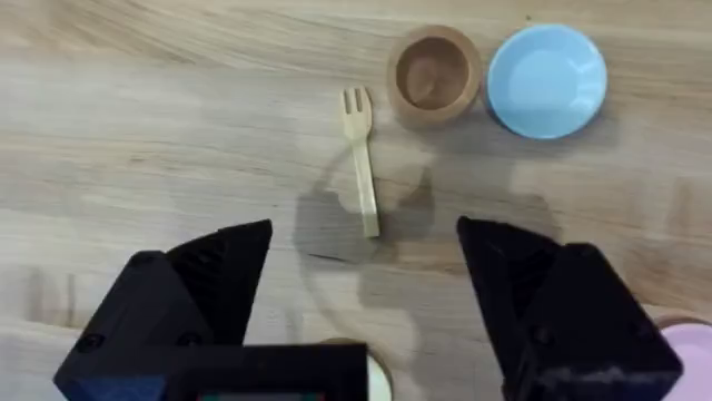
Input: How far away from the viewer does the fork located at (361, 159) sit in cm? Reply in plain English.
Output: The fork located at (361, 159) appears at a camera distance of 30.6 centimetres.
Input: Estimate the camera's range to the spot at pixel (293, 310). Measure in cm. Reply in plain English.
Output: The distance from the camera to the spot at pixel (293, 310) comes out to 31.7 centimetres.
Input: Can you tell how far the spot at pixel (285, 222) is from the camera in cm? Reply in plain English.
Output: Along the camera's viewing axis, the spot at pixel (285, 222) is 31.6 centimetres out.
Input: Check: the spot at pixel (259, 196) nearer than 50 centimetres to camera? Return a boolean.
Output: true
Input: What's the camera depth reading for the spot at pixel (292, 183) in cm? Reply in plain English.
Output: The estimated depth of the spot at pixel (292, 183) from the camera is 31.4 centimetres.
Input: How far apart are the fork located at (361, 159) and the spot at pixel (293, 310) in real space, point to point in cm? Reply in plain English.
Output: The fork located at (361, 159) and the spot at pixel (293, 310) are 12.8 centimetres apart.
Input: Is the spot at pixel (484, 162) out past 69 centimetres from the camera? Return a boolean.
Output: false
